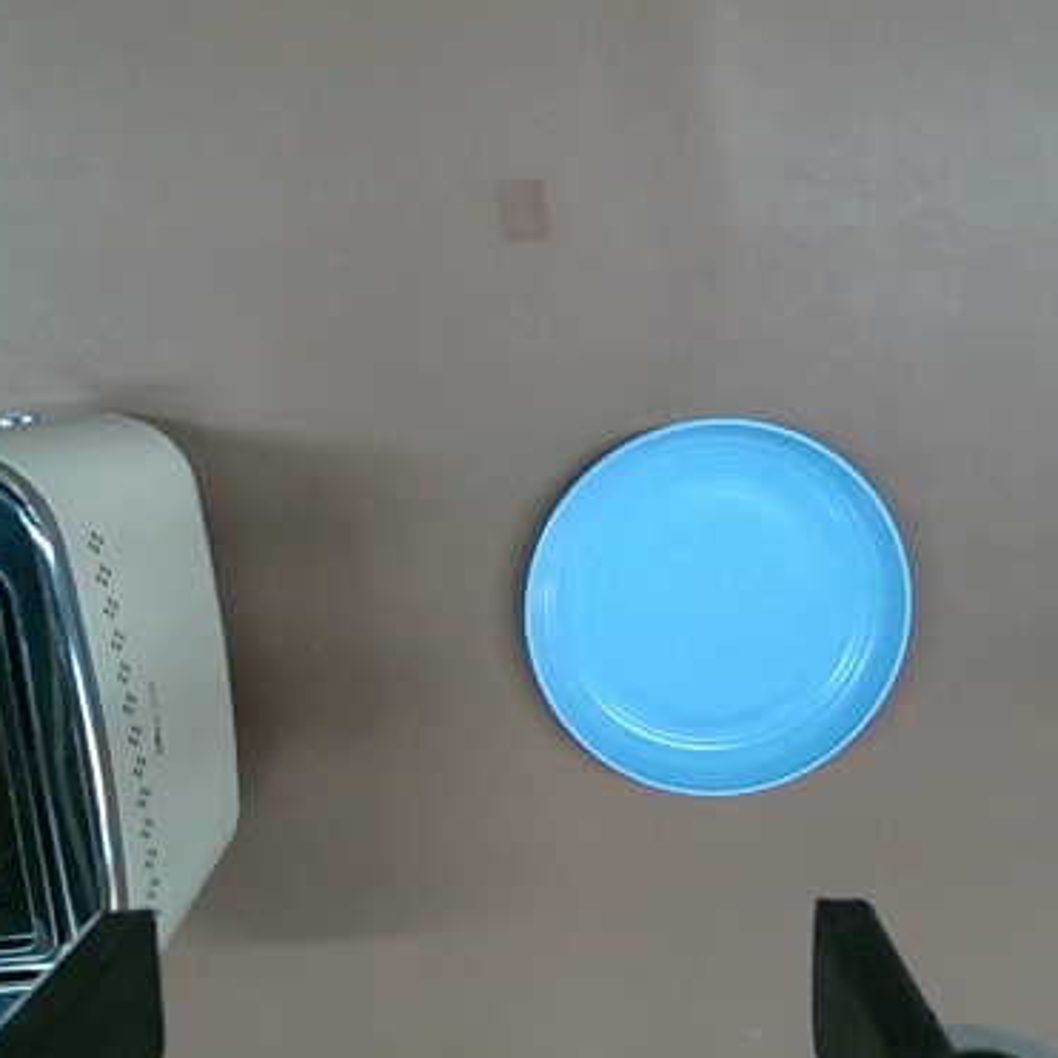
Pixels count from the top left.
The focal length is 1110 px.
Width across the blue plate, please. Tell me briefly.
It measures about 19.9 centimeters.

From where this photo was taken, how far away is the blue plate? Tell me briefly.
The blue plate sits about 58.1 centimeters away.

Give me the depth of the toaster. Tell me briefly.
The toaster sits about 44.6 centimeters away.

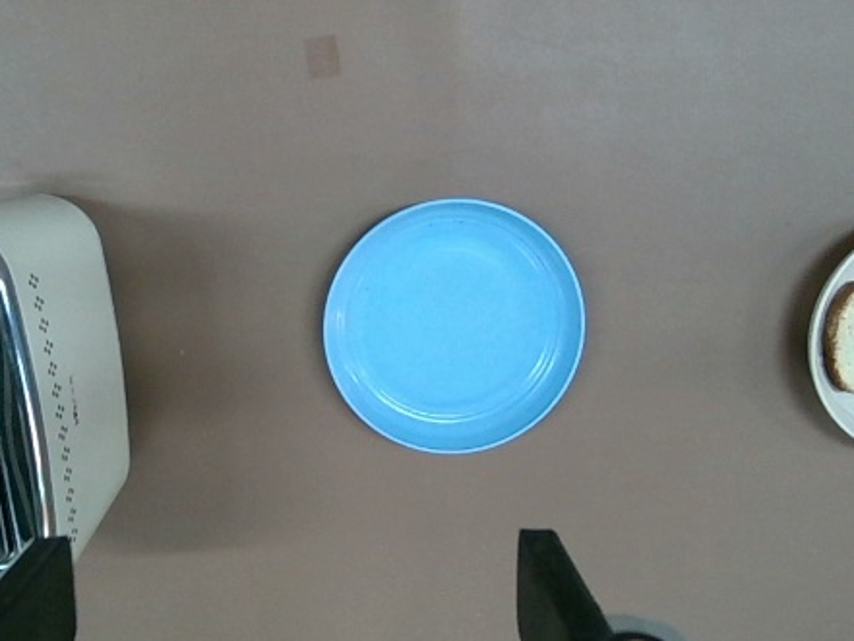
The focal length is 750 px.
From where this photo was taken, how far away is the blue plate? Tell me briefly.
The blue plate sits about 58.2 centimeters away.

